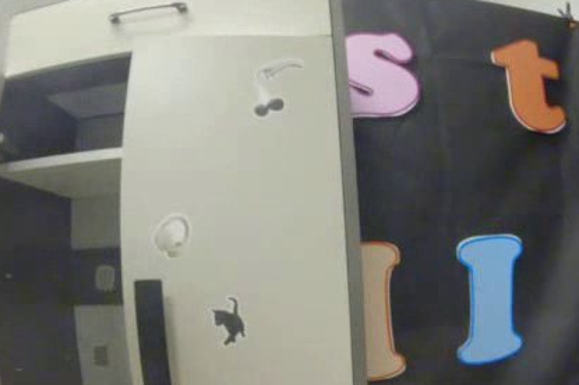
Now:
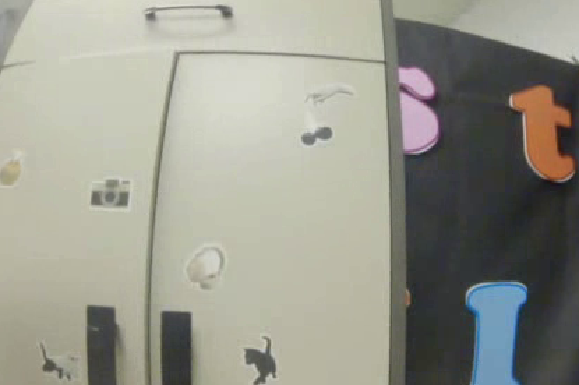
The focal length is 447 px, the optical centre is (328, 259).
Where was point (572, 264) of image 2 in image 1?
[570, 214]
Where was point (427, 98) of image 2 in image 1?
[405, 61]
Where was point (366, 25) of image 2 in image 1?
[314, 3]
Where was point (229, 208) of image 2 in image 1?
[192, 184]
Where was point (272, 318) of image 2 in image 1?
[237, 281]
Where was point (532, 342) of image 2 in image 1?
[532, 294]
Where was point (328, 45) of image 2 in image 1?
[277, 25]
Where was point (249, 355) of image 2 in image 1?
[218, 316]
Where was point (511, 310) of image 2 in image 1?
[506, 263]
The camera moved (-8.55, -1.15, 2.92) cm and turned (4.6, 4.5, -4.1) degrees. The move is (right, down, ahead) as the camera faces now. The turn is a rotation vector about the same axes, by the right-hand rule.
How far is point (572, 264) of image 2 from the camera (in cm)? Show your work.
Match in image 1: (570, 214)
Lens distortion: too large to triangulate
Depth: about 94.0 cm
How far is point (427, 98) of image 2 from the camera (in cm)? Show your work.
Match in image 1: (405, 61)
Lens distortion: too large to triangulate
Depth: about 89.9 cm
